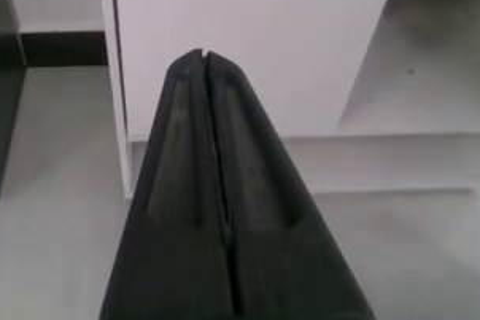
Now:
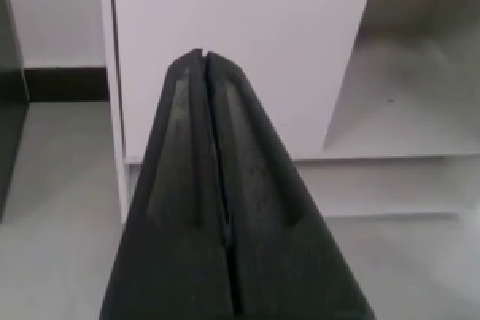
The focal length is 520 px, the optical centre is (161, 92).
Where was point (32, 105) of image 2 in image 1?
[30, 71]
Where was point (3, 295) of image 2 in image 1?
[4, 274]
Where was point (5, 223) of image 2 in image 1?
[3, 198]
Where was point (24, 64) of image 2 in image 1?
[20, 28]
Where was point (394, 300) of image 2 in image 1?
[406, 279]
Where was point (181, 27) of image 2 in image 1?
[188, 1]
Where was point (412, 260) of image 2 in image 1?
[425, 237]
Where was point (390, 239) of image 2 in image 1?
[403, 215]
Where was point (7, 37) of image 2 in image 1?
out of view
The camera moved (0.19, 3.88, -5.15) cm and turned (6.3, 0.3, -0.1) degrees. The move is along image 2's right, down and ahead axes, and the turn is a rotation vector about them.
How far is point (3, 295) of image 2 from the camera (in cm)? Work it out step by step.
Same point in image 1: (4, 274)
Lens distortion: small
Corrected for the turn = (4, 274) rotated by (-6.3, -0.3, 0.1) degrees = (-7, 341)
Parallax in y = 341 − 295 = 46 px
Pixels from centre = 341 − 92 = 249 px
Depth = (focal length × move down − pixels from centre × move ahead) / parallax = (520 × 3.88 − 249 × (-5.15)) / 46 = (2017.6 − (-1282.35)) / 46 = 3299.95 / 46 = 71.7 cm
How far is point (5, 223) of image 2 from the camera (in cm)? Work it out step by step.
Same point in image 1: (3, 198)
Lens distortion: small
Corrected for the turn = (3, 198) rotated by (-6.3, -0.3, 0.1) degrees = (-5, 259)
Parallax in y = 259 − 223 = 36 px
Pixels from centre = 259 − 92 = 167 px
Depth = (focal length × move down − pixels from centre × move ahead) / parallax = (520 × 3.88 − 167 × (-5.15)) / 36 = (2017.6 − (-860.05)) / 36 = 2877.65 / 36 = 79.9 cm
